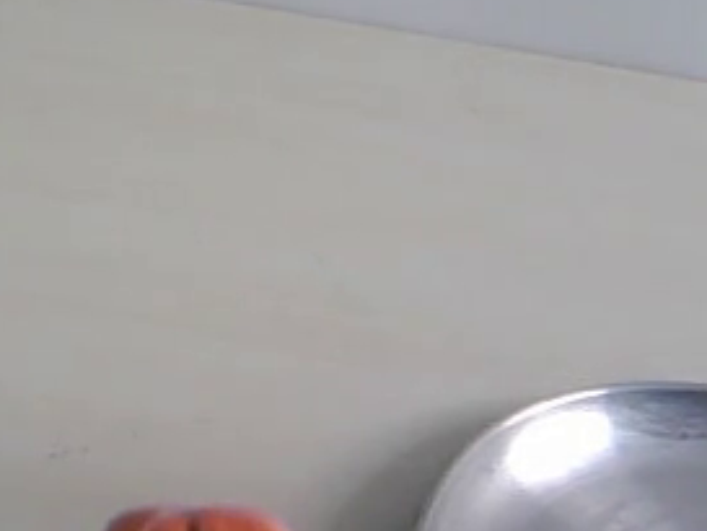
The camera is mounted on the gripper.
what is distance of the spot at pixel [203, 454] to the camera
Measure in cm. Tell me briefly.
The depth of the spot at pixel [203, 454] is 38.8 cm.
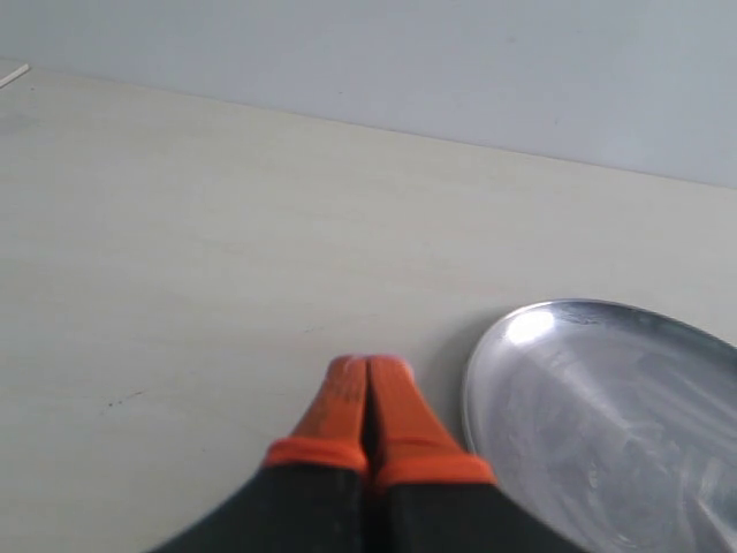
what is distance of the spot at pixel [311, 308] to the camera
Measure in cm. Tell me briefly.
The depth of the spot at pixel [311, 308] is 40.1 cm.
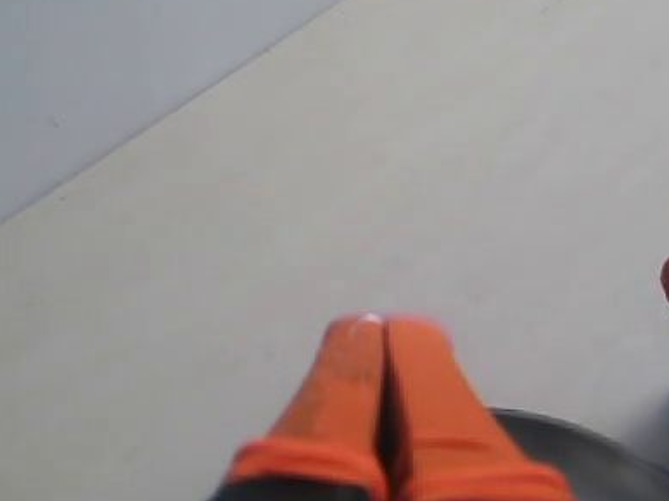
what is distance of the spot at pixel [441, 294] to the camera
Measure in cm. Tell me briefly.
The depth of the spot at pixel [441, 294] is 46.9 cm.
